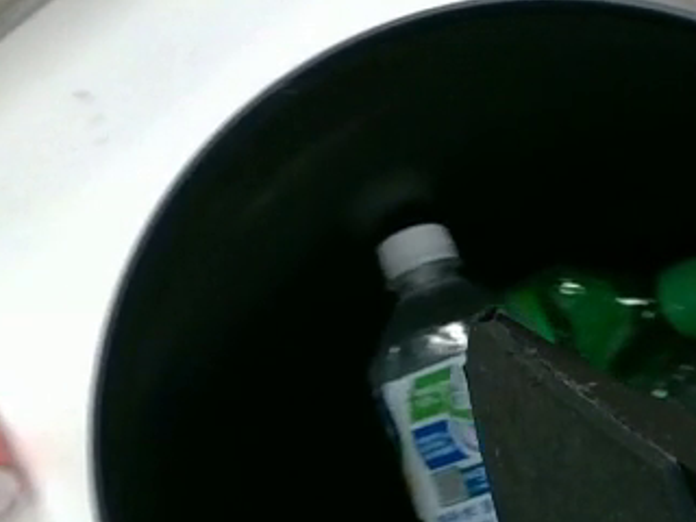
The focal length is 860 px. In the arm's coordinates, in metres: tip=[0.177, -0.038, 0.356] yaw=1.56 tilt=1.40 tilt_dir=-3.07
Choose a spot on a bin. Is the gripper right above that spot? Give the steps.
Bin: pixel (568, 129)
Where the gripper would land: (459, 516)
Gap right in the picture ≈ 0.064 m
Gap up in the picture ≈ 0.113 m
Picture right, in the arm's axes = (cos(yaw), sin(yaw)) = (cos(1.56), sin(1.56)) = (0.011, 1.000)
Picture up, in the arm's axes = (-sin(yaw), cos(yaw)) = (-1.000, 0.011)
Move = gap right * picture right + gap up * picture up = 0.064 * (0.011, 1.000) + 0.113 * (-1.000, 0.011) = (-0.112, 0.065) m
Goal = tip + move = (0.177, -0.038) + (-0.112, 0.065) = (0.065, 0.027) m
Length of the move = sqrt((-0.112)^2 + 0.065^2) = 0.129 m
Lined up (within 0.02 m)? 0.129 >= 0.02, so no
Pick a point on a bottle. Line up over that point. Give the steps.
Bottle: pixel (418, 370)
Where the gripper would land: (459, 516)
Gap right in the picture ≈ -0.007 m
Gap up in the picture ≈ 0.052 m
Picture right, in the arm's axes = (cos(yaw), sin(yaw)) = (cos(1.56), sin(1.56)) = (0.011, 1.000)
Picture up, in the arm's axes = (-sin(yaw), cos(yaw)) = (-1.000, 0.011)
Move = gap right * picture right + gap up * picture up = -0.007 * (0.011, 1.000) + 0.052 * (-1.000, 0.011) = (-0.052, -0.006) m
Goal = tip + move = (0.177, -0.038) + (-0.052, -0.006) = (0.125, -0.044) m
Length of the move = sqrt((-0.052)^2 + (-0.006)^2) = 0.052 m
Already lined up (within 0.02 m)? 0.052 >= 0.02, so no
